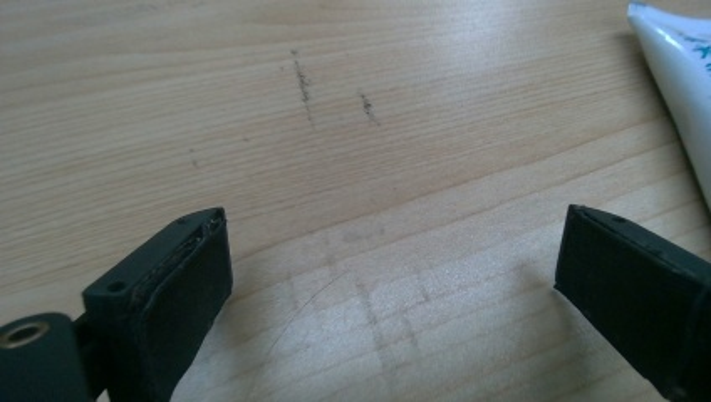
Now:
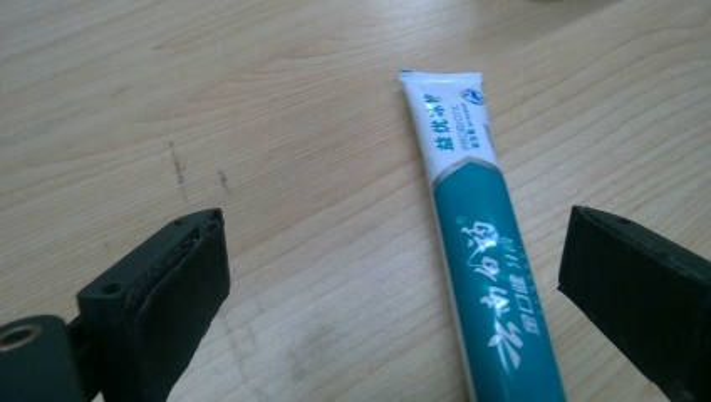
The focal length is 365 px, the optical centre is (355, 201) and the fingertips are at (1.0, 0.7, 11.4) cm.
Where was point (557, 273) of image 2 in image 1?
out of view
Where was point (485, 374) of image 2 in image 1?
out of view
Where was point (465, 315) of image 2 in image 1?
out of view
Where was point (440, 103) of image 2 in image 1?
[706, 44]
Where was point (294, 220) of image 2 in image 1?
[473, 174]
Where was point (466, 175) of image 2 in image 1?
out of view
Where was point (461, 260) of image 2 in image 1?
out of view
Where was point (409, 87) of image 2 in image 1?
[646, 24]
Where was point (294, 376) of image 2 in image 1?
out of view
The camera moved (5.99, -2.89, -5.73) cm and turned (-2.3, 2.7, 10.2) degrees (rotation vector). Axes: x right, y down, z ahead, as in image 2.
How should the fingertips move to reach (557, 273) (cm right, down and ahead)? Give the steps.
Match in image 1: out of view, so can't triangulate
Depth by eye ≈ 15.7 cm
Right of the camera = (x − centre x) × depth / focal length = (557 − 355) × 15.7 / 365 = 8.7 cm
Down from the camera = (y − centre y) × depth / focal length = (273 − 201) × 15.7 / 365 = 3.1 cm
From the fingertips = (right, down, depth) − fingertips = (8.7, 3.1, 15.7) − (1.0, 0.7, 11.4) = (7.7, 2.4, 4.3) cm
Between the fingers? no
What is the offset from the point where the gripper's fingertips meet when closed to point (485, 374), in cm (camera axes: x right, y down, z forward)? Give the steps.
Match in image 1: out of view, so can't triangulate
Depth by eye ≈ 12.2 cm
Right of the camera = (x − centre x) × depth / focal length = (485 − 355) × 12.2 / 365 = 4.3 cm
Down from the camera = (y − centre y) × depth / focal length = (374 − 201) × 12.2 / 365 = 5.8 cm
From the fingertips = (right, down, depth) − fingertips = (4.3, 5.8, 12.2) − (1.0, 0.7, 11.4) = (3.3, 5.1, 0.8) cm
Between the fingers? no
